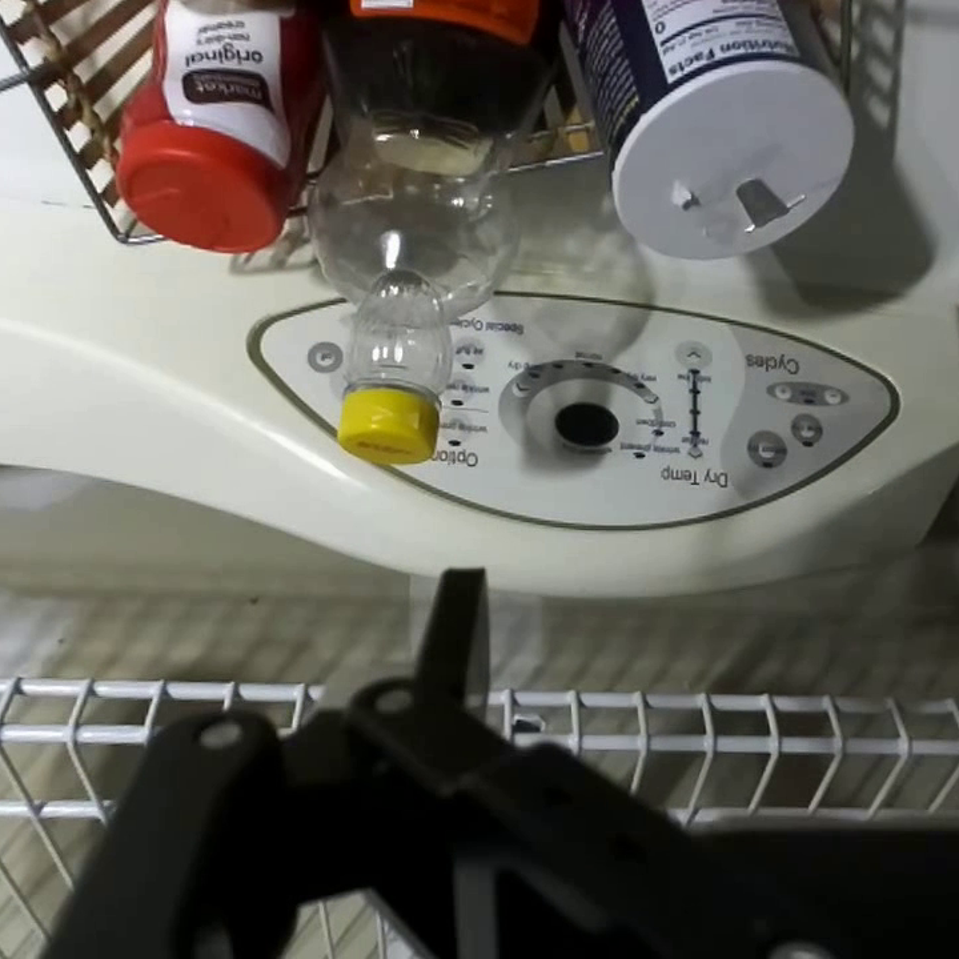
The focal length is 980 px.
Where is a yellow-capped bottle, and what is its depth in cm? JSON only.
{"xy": [389, 424], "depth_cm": 34.2}
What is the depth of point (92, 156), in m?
0.425
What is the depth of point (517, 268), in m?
0.568
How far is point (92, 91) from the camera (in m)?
0.419
